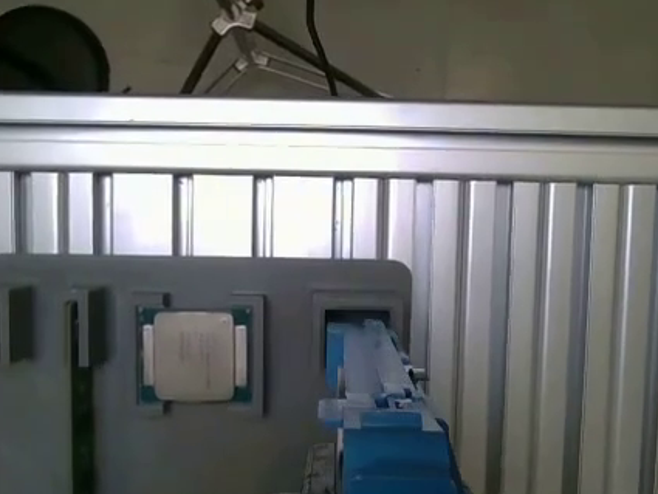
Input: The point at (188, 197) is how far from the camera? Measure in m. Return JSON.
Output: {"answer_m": 0.306}
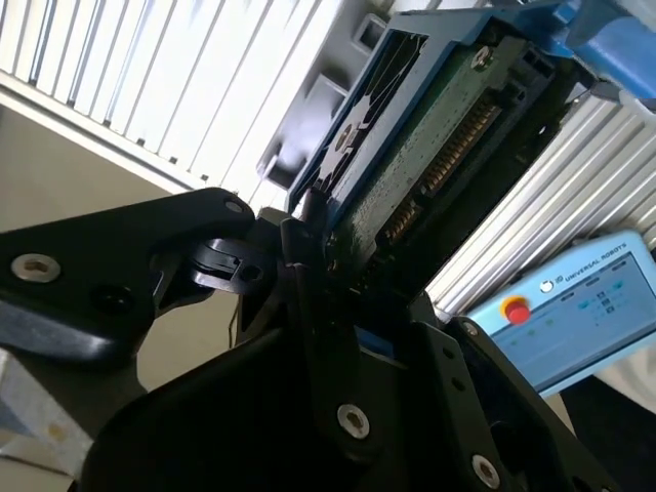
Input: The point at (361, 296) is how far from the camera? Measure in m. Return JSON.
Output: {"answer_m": 0.110}
